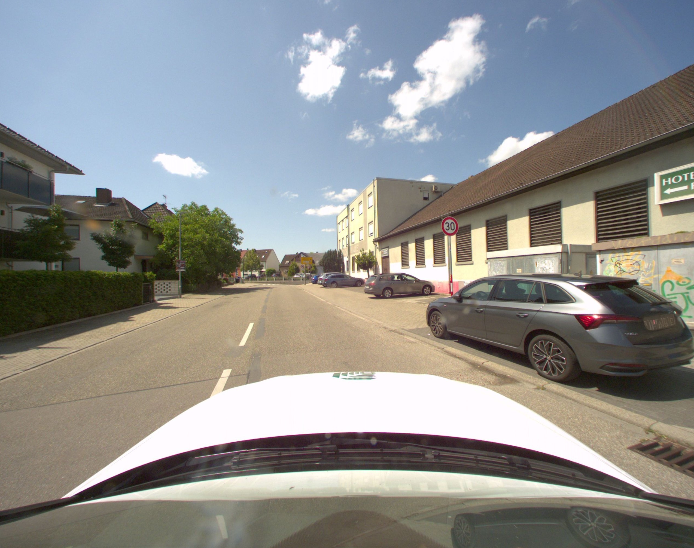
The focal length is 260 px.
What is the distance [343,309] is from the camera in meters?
11.9

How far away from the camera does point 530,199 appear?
1119 centimetres

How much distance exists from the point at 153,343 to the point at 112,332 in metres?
3.16

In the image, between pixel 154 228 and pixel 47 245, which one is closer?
pixel 47 245

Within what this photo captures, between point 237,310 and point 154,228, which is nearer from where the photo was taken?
point 237,310

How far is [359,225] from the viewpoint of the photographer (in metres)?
34.0

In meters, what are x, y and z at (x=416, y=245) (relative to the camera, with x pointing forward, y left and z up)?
(20.53, -5.45, 2.18)

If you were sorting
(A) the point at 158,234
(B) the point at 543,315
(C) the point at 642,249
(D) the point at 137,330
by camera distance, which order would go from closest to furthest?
1. (B) the point at 543,315
2. (C) the point at 642,249
3. (D) the point at 137,330
4. (A) the point at 158,234

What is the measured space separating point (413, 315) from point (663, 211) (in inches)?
299

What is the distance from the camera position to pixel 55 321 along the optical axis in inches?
364

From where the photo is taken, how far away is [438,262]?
18.0 m

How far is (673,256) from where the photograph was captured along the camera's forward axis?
5.66m

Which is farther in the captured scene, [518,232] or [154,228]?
[154,228]

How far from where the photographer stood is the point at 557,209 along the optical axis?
10244 millimetres

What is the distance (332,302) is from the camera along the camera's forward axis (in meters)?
14.6

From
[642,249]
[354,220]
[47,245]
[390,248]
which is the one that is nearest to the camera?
[642,249]

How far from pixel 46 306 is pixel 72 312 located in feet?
3.92

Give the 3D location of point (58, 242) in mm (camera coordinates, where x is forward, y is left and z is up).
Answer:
(10527, 11288, 1210)

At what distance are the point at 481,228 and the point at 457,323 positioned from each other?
33.7 feet

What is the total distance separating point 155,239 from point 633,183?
36.2m

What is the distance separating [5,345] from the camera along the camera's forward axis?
690 centimetres

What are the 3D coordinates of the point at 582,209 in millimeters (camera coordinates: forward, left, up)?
(9286, -8431, 2268)

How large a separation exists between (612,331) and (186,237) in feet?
91.8
